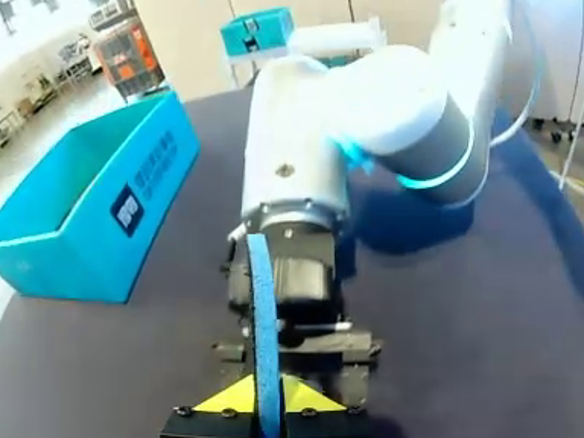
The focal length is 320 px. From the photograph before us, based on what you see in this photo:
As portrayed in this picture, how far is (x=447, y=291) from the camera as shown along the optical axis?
0.309 metres

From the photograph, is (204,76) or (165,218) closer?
(165,218)

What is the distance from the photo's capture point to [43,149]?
378.0cm

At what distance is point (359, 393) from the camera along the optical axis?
0.207m

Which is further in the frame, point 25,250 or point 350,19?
point 350,19

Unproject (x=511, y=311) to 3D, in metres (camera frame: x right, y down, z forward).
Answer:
(0.236, 0.090, 0.274)

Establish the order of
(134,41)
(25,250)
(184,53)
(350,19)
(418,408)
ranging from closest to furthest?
1. (418,408)
2. (25,250)
3. (350,19)
4. (184,53)
5. (134,41)

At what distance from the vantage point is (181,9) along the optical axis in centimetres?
190.8

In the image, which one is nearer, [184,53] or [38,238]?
[38,238]

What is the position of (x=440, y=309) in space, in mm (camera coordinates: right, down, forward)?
(154, 89, 297)

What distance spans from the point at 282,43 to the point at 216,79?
116.7cm

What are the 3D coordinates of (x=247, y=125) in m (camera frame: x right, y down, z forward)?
(-0.093, -0.202, 0.667)

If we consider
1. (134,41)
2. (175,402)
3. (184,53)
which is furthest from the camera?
(134,41)

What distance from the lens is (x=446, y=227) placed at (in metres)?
0.371

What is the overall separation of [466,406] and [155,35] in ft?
9.198

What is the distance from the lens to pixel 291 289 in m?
0.180

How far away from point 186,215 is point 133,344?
0.724 feet

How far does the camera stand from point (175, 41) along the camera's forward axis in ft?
7.017

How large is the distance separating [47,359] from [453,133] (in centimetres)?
55.9

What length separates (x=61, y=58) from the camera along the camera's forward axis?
245.82 inches

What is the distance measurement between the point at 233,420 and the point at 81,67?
9499 millimetres

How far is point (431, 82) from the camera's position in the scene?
21.6cm

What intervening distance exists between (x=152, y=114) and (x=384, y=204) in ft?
1.247
